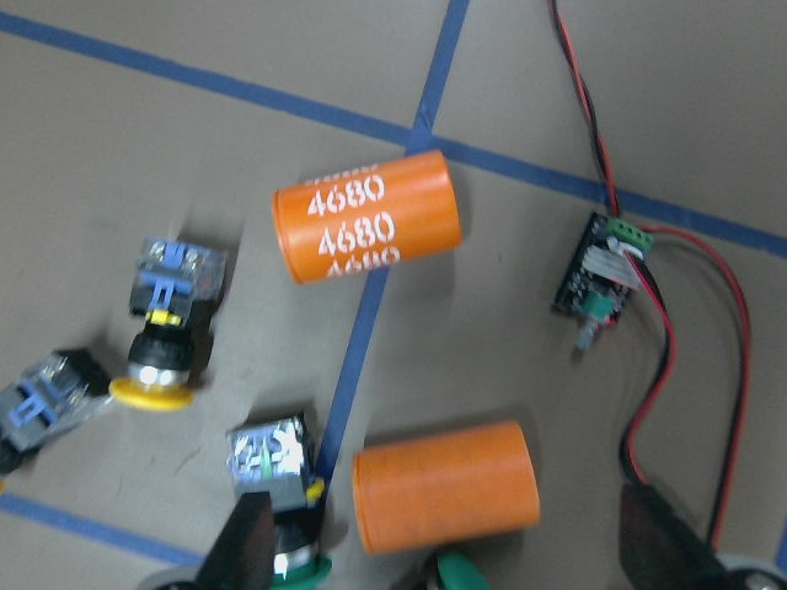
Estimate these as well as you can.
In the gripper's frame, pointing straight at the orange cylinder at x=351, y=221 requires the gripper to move up.
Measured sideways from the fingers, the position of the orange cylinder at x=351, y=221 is 3.3cm to the left.
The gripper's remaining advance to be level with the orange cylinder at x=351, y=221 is 9.8cm.
